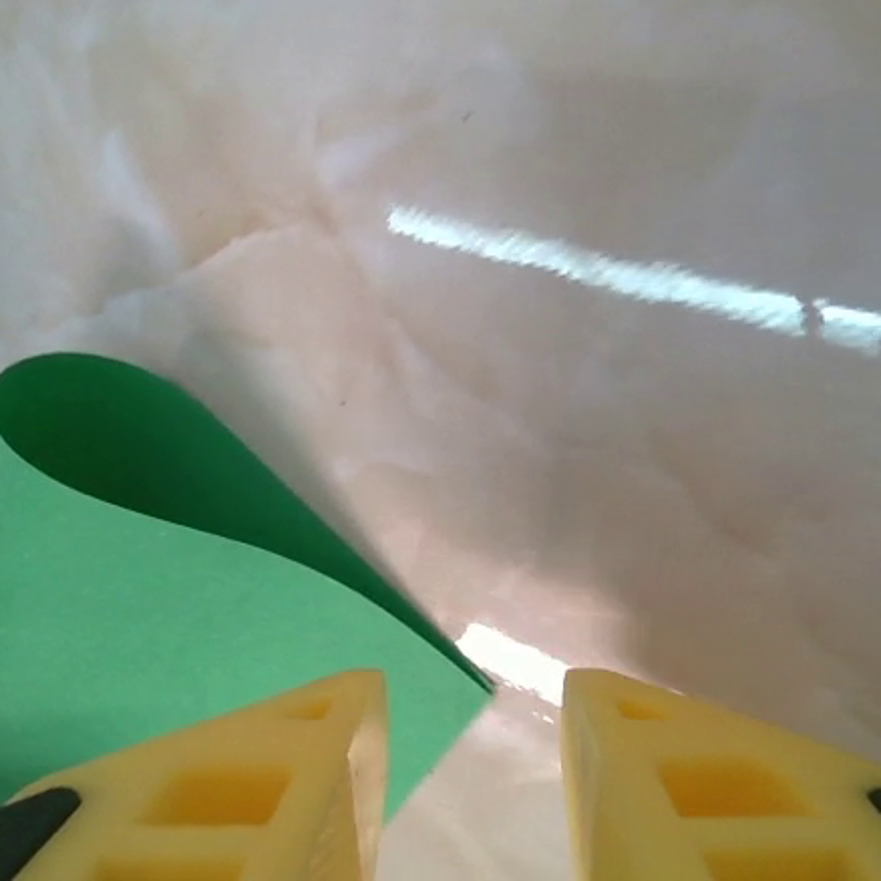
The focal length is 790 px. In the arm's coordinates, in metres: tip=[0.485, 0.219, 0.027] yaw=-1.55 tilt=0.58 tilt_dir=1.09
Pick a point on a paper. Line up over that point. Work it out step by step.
Paper: pixel (129, 620)
Where the gripper would land: (536, 648)
Error right in the image ≈ -0.065 m
Error up in the image ≈ -0.006 m (measured in the arm's xy plane; from this camera angle, the point appears above the landing spot)
Image right, in the arm's axes = (cos(yaw), sin(yaw)) = (cos(-1.55), sin(-1.55)) = (0.021, -1.000)
Image up, in the arm's axes = (-sin(yaw), cos(yaw)) = (1.000, 0.021)
Move = error right × image right + error up × image up = -0.065 × (0.021, -1.000) + (-0.006) × (1.000, 0.021) = (-0.007, 0.065) m
Target = tip + move = (0.485, 0.219) + (-0.007, 0.065) = (0.478, 0.284) m
Length of the move = √((-0.007)² + 0.065²) = 0.065 m
Already lined up (within 0.02 m)? 0.065 ≥ 0.02, so no
